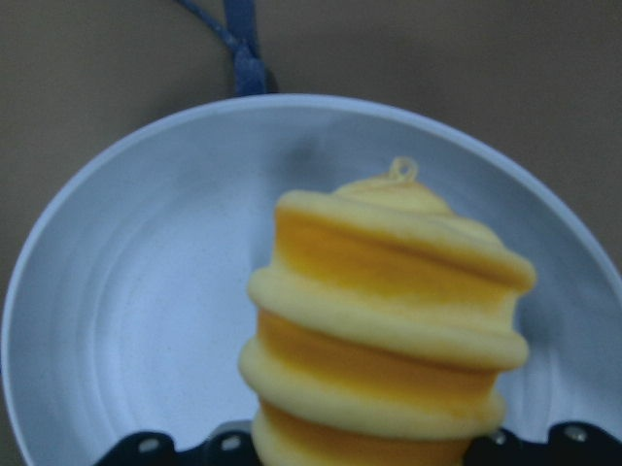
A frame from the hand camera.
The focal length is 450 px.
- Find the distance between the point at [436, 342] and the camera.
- Approx. 0.096 metres.
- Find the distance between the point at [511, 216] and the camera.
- Approx. 0.133 metres.
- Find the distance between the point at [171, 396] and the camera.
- Approx. 0.172 metres.
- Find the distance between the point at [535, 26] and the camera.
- Approx. 0.126 metres.
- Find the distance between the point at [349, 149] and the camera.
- Approx. 0.132 metres.
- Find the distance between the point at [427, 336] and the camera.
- Approx. 0.096 metres.
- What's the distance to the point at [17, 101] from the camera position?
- Approx. 0.156 metres.
